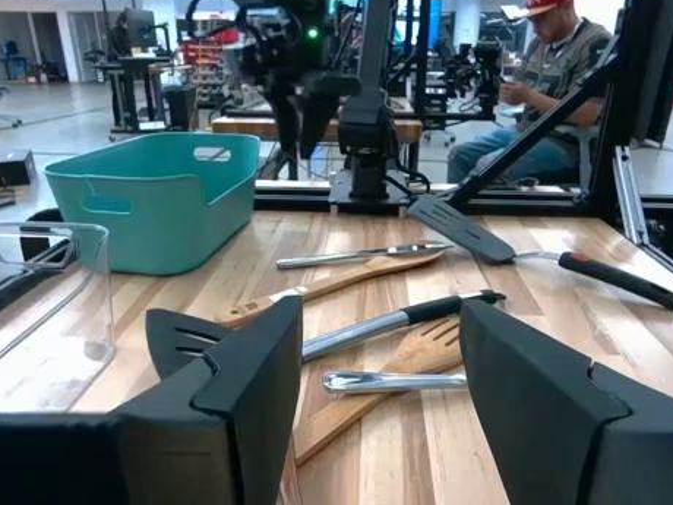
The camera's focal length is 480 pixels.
delta to the silvery metal handle at (x=341, y=381) (gripper frame) (cm) ... 1 to the left, 16 down and 20 forward
the brown wooden slotted spatula at (x=429, y=349) side relative to gripper (left/right) ... right
gripper-frame up/down to the brown wooden slotted spatula at (x=429, y=349) (cm) ... 16 down
fingertips to the brown wooden slotted spatula at (x=429, y=349) along approach axis (cm) ... 25
